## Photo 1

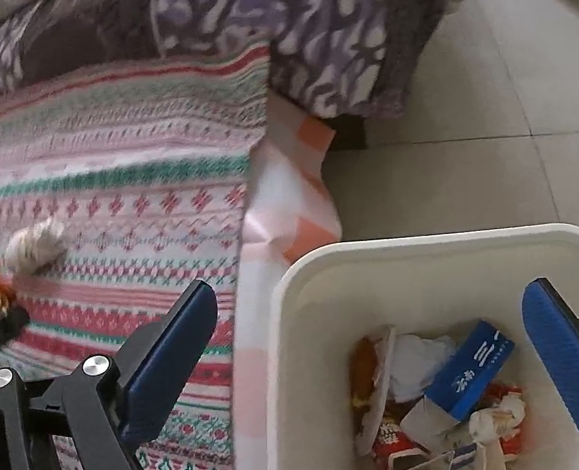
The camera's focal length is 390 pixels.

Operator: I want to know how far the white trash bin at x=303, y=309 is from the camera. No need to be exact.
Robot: 10 inches
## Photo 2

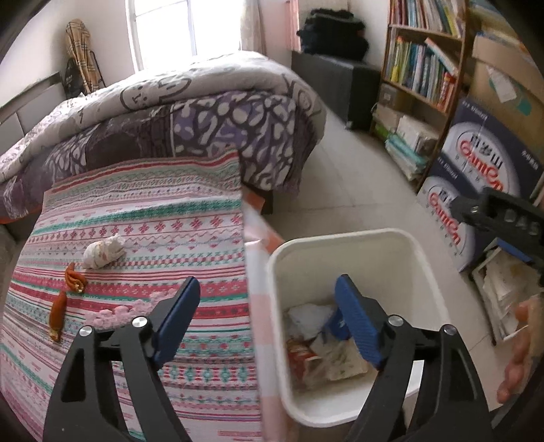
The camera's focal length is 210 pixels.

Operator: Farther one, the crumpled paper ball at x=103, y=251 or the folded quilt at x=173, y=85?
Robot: the folded quilt
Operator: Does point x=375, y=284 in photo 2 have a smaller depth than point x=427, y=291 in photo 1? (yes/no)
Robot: no
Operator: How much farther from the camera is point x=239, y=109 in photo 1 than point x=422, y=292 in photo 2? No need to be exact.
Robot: 5 inches
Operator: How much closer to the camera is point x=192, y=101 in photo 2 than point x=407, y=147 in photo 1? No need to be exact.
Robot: 8 inches
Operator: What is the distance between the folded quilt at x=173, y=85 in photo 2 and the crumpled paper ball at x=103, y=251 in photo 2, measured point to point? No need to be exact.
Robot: 16 inches
